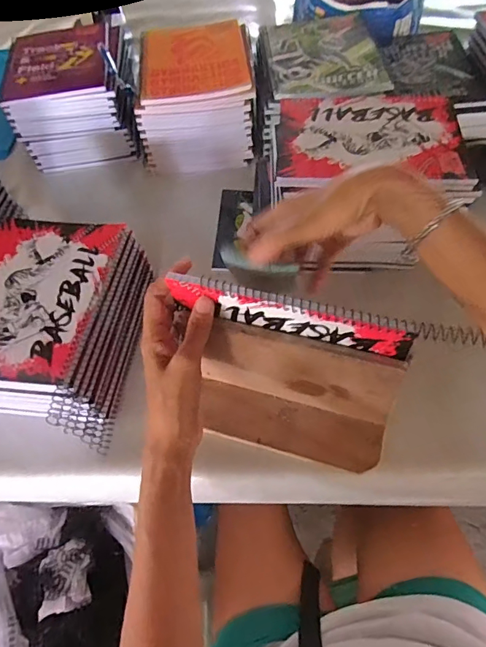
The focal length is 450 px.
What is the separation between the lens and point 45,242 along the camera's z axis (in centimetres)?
48.1

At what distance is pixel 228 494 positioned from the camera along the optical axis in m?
0.448

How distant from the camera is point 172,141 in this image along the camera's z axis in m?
0.615

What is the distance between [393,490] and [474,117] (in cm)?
50.3

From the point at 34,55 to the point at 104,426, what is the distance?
0.557 metres

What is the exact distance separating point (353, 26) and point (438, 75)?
0.451 feet

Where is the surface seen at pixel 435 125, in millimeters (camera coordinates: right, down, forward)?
(208, -214, 484)

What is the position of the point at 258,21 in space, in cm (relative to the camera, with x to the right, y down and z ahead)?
(3.0, -59.6, 88.3)

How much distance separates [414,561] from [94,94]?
730 mm

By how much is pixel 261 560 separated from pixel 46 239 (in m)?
0.444

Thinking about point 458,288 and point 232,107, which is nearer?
point 458,288

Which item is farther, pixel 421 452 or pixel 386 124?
pixel 386 124

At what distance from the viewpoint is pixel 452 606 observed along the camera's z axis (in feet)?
1.548

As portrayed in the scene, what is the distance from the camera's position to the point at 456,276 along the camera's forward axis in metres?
0.322

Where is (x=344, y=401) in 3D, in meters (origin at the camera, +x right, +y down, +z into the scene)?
(0.094, 0.072, 0.415)

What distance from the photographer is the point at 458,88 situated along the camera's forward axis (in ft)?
1.959

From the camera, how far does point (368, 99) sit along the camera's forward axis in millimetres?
518

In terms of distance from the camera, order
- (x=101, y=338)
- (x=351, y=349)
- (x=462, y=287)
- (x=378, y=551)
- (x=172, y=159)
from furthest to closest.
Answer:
(x=172, y=159) > (x=378, y=551) > (x=101, y=338) > (x=351, y=349) > (x=462, y=287)

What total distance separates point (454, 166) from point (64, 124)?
0.513 m

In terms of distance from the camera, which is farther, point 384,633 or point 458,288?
point 384,633

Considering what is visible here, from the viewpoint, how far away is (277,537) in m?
0.548

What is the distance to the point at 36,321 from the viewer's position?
0.427 metres

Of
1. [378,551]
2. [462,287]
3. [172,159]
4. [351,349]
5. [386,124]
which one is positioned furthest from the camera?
[172,159]
